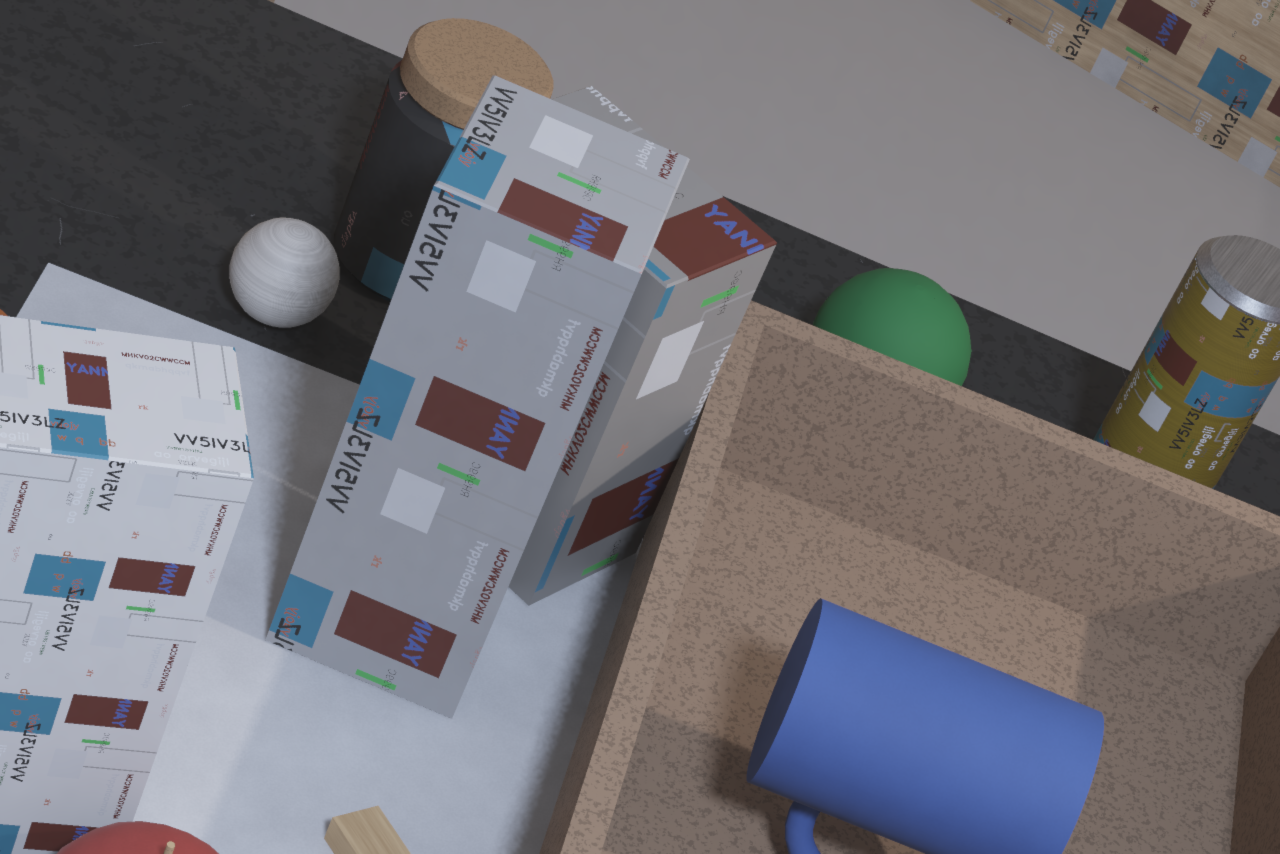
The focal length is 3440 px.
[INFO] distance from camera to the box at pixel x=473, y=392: 113 centimeters
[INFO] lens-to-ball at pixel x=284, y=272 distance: 132 centimeters
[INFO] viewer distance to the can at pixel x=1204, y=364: 136 centimeters
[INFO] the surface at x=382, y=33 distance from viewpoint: 323 centimeters
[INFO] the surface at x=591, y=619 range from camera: 128 centimeters
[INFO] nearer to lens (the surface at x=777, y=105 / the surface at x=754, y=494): The surface at x=754, y=494
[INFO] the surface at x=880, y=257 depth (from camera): 322 centimeters
